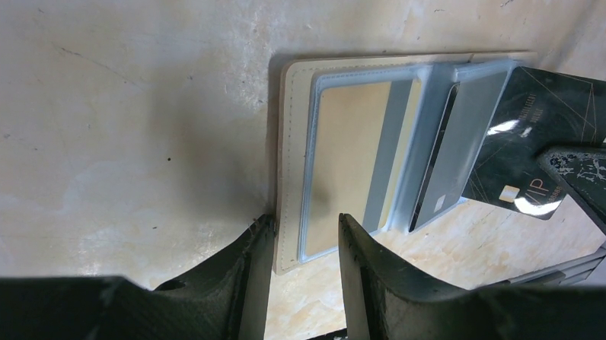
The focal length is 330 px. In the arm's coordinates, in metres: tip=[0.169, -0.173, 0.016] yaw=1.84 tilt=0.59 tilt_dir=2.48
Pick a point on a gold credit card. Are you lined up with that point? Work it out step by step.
Gold credit card: at (349, 157)
Where the gripper would land: (300, 217)
Gap right in the image ≈ 0.024 m
Gap up in the image ≈ 0.026 m
Image right, in the arm's axes = (cos(yaw), sin(yaw)) = (cos(1.84), sin(1.84)) = (-0.266, 0.964)
Image up, in the arm's axes = (-sin(yaw), cos(yaw)) = (-0.964, -0.266)
Move = gap right * image right + gap up * image up = 0.024 * (-0.266, 0.964) + 0.026 * (-0.964, -0.266) = (-0.031, 0.016) m
Target = tip + move = (0.169, -0.173) + (-0.031, 0.016) = (0.138, -0.157) m
Distance to move = sqrt((-0.031)^2 + 0.016^2) = 0.035 m
Lined up (within 0.02 m)? 0.035 >= 0.02, so no
